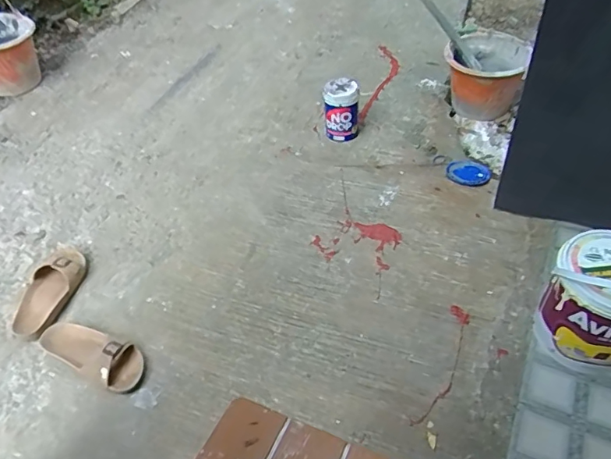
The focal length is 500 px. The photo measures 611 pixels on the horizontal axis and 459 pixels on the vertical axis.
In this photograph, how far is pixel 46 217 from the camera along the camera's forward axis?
135.4 cm

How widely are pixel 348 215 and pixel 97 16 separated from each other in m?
1.672

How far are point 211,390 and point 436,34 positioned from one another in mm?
1544

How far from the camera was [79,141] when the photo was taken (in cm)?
158.5

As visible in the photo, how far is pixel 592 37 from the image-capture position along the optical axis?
3.122ft

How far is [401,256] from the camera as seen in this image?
3.809ft

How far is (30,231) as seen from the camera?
4.340 feet

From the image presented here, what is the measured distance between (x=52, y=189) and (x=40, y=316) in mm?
465

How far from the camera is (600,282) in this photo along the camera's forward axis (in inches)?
30.47

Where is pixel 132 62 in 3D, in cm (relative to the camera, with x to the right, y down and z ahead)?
(-64.9, -62.4, 189.7)

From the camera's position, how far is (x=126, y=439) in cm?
91.3

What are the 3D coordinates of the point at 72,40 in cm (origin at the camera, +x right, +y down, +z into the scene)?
(-95.5, -77.6, 208.7)

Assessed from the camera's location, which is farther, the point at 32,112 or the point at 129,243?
the point at 32,112

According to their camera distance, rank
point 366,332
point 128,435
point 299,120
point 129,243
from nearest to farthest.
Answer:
point 128,435, point 366,332, point 129,243, point 299,120

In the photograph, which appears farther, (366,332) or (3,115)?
(3,115)

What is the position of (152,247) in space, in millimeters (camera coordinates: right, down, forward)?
(-379, 46, 1255)

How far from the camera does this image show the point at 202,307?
1108 millimetres

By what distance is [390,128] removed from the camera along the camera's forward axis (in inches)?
62.41

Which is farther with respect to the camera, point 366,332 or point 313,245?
point 313,245

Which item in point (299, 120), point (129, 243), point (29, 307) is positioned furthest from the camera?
point (299, 120)

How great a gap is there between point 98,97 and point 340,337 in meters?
1.309

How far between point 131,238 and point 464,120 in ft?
3.705

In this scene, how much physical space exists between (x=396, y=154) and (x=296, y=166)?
30.5 cm
